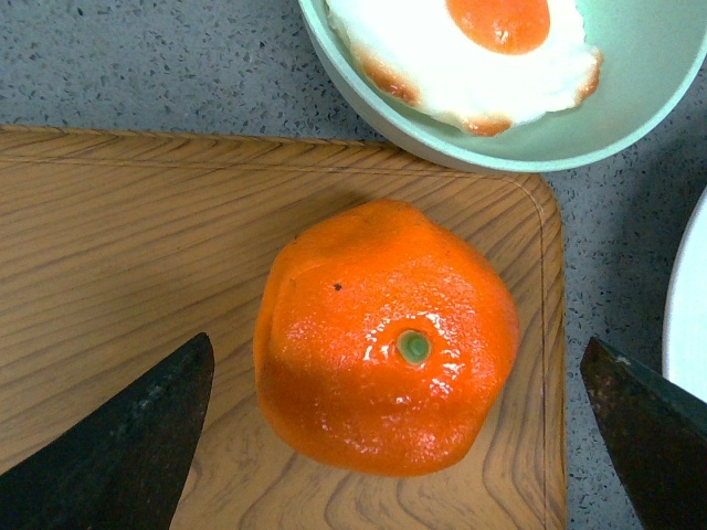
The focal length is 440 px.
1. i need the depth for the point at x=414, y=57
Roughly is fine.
around 6 inches
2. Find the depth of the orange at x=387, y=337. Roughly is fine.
around 4 inches
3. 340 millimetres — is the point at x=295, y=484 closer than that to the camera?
yes
